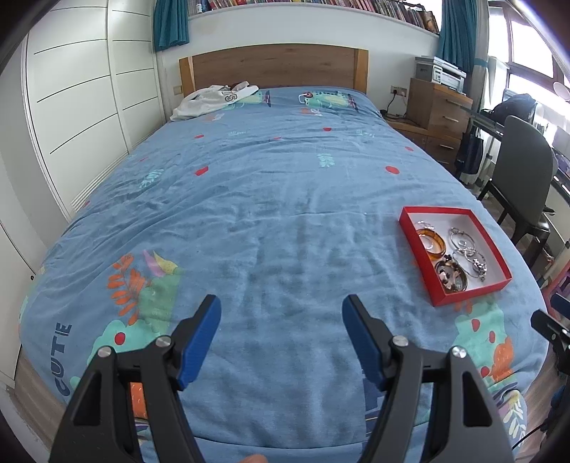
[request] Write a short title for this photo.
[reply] Robot grippers facing a bed
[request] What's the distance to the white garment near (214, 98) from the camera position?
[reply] 119.1 cm
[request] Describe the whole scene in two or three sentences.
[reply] A bedroom is seen from the foot of a large bed with a blue patterned cover, on which an open red box of bracelet-like items and a crumpled white cloth are lying. White cupboards stand on the left, and a drawer unit, a desk and a dark chair are on the right near a window. Black gripper fingers reach in from the bottom of the view.
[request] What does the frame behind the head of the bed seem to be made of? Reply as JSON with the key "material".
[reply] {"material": "wood"}
